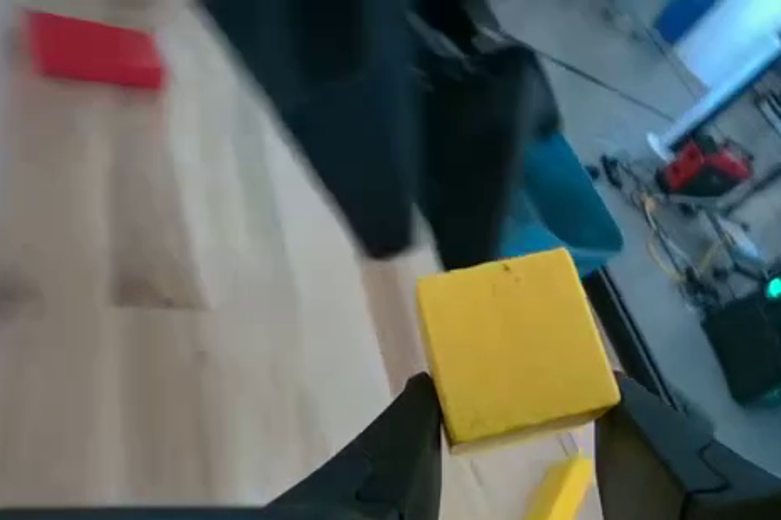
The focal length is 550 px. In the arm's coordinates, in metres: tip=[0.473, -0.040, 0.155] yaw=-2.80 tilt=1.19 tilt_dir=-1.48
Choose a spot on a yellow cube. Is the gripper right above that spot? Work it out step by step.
Yellow cube: at (515, 343)
Spot straight below the gripper: (504, 398)
Error right in the picture ≈ -0.010 m, ignoring height (the point only appears right of the landing spot because of the viewpoint)
Error up in the picture ≈ -0.002 m
Picture right, in the arm's axes = (cos(yaw), sin(yaw)) = (cos(-2.80), sin(-2.80)) = (-0.942, -0.335)
Picture up, in the arm's axes = (-sin(yaw), cos(yaw)) = (0.335, -0.942)
Move = error right × picture right + error up × picture up = -0.010 × (-0.942, -0.335) + (-0.002) × (0.335, -0.942) = (0.009, 0.005) m
Target = tip + move = (0.473, -0.040) + (0.009, 0.005) = (0.482, -0.035) m
Length of the move = √(0.009² + 0.005²) = 0.010 m
Lined up (within 0.02 m)? 0.010 < 0.02, so yes
